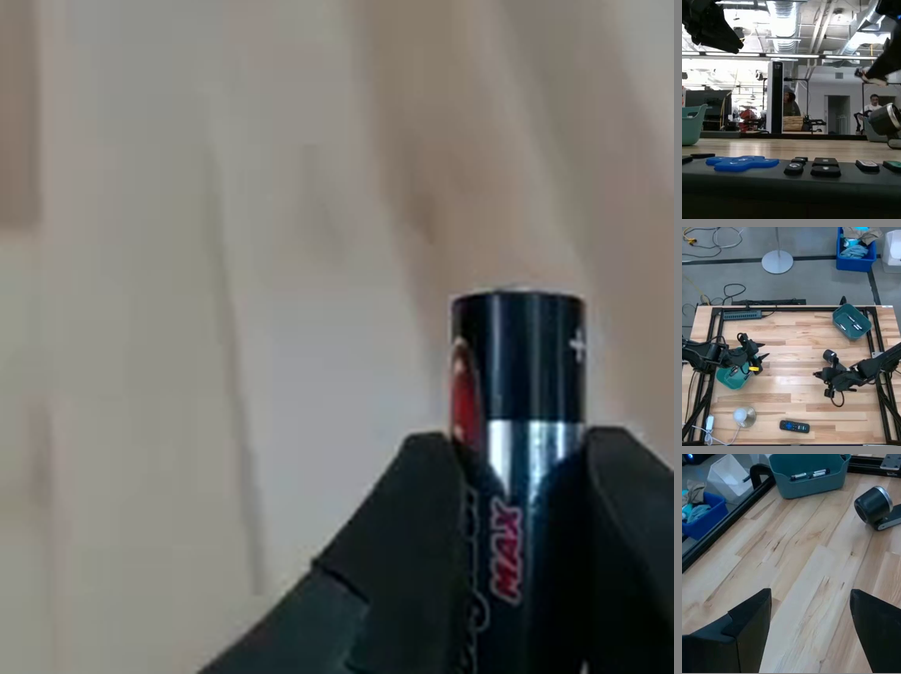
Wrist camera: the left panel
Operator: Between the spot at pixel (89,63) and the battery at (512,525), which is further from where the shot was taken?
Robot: the spot at pixel (89,63)
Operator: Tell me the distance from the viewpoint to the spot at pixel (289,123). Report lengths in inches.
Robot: about 10.9 inches
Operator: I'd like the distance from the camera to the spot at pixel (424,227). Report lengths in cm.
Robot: about 26.3 centimetres
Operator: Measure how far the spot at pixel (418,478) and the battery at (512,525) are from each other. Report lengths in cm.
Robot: about 1.0 centimetres
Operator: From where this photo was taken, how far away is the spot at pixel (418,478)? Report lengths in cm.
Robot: about 9.3 centimetres
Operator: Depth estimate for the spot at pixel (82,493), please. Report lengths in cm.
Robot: about 22.2 centimetres
